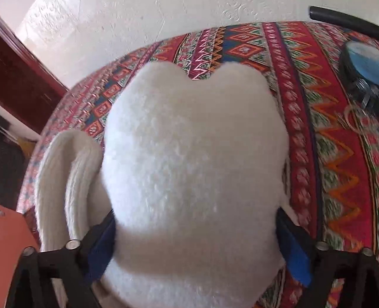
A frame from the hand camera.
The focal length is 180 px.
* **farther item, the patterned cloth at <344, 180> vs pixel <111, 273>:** The patterned cloth at <344, 180>
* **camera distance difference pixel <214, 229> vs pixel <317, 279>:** 0.042 metres
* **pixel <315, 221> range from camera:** 0.121 metres
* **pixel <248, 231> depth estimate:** 0.083 metres
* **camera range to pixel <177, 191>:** 0.081 metres
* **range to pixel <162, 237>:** 0.080 metres
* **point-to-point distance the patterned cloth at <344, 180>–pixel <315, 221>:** 0.048 metres
